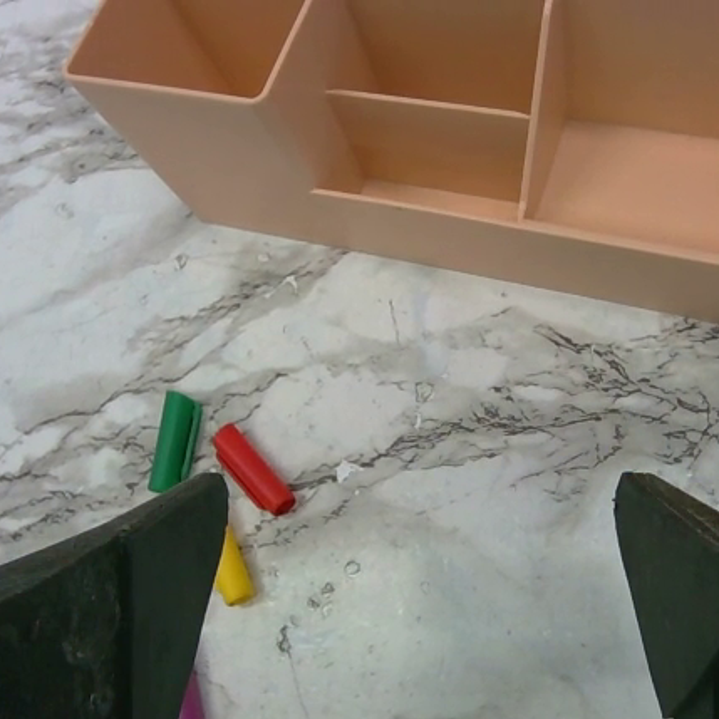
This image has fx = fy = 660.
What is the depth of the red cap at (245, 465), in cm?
26.7
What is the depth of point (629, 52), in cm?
21.7
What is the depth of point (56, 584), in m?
0.09
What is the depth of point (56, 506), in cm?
27.5
